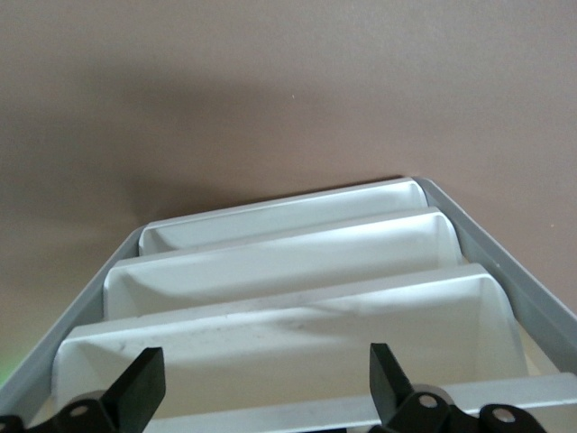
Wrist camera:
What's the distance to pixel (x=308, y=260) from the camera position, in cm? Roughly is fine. Approximately 26 centimetres.
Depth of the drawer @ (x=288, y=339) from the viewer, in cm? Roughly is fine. It's roughly 20 centimetres from the lens.
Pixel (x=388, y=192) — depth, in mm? Estimated at 304 millimetres.
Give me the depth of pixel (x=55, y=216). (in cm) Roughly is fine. That's 33 centimetres.
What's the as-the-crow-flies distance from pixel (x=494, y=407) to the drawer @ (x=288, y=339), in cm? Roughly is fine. Close to 12 centimetres.
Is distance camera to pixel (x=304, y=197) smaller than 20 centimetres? No.
